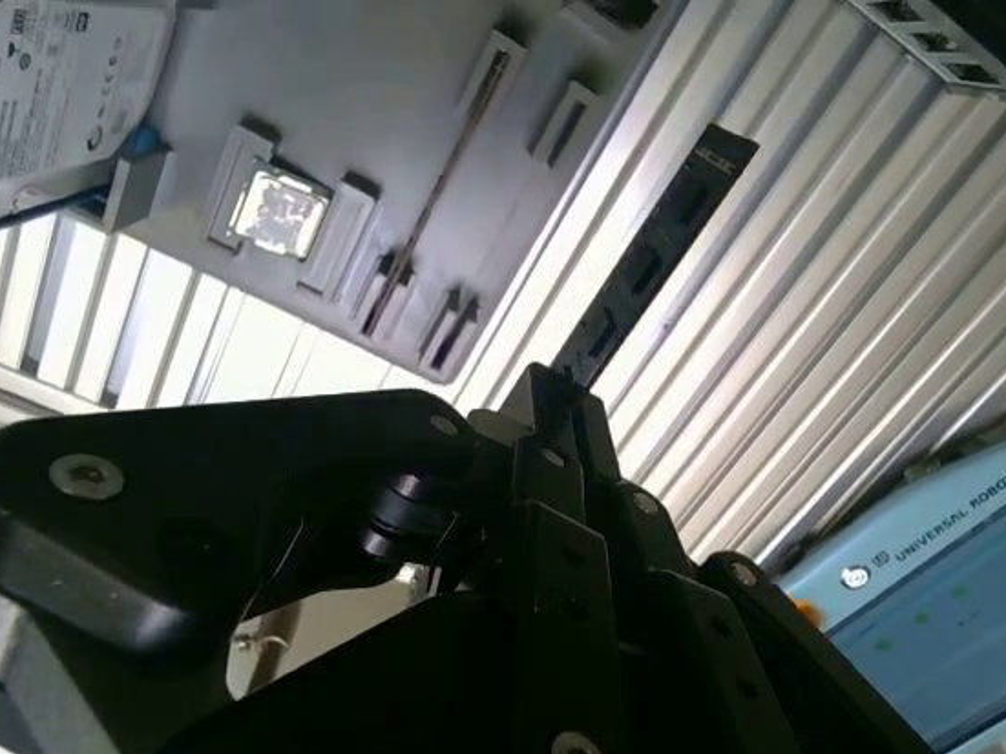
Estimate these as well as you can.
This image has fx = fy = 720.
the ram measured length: 2 inches
